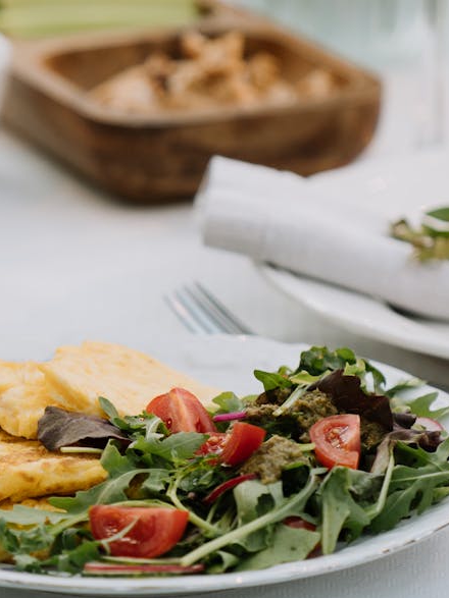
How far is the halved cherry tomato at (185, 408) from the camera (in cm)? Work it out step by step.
Endpoints: (161, 394), (210, 434)
Real size: about 2.3 cm
Size in pixels = sqrt((210 - 161)^2 + (434 - 394)^2) = 63 px
Focal length: about 2650 px
Depth = focal length * real size / size in pixels = 2650 * 2.3 / 63 = 96.7 cm
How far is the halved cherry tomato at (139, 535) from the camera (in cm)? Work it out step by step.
Endpoints: (88, 522), (188, 525)
Real size: about 3.4 cm
Size in pixels = sqrt((188 - 88)^2 + (525 - 522)^2) = 100 px
Depth = focal length * real size / size in pixels = 2650 * 3.4 / 100 = 90.1 cm
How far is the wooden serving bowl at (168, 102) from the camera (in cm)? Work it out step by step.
Endpoints: (21, 135), (365, 69)
Real size: about 19.1 cm
Size in pixels = sqrt((365 - 21)^2 + (135 - 69)^2) = 350 px
Depth = focal length * real size / size in pixels = 2650 * 19.1 / 350 = 144.6 cm
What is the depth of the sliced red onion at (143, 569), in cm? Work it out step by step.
Endpoints: (83, 569), (203, 569)
Real size: about 4.0 cm
Size in pixels = 203 - 83 = 120 px
Depth = focal length * real size / size in pixels = 2650 * 4.0 / 120 = 88.3 cm
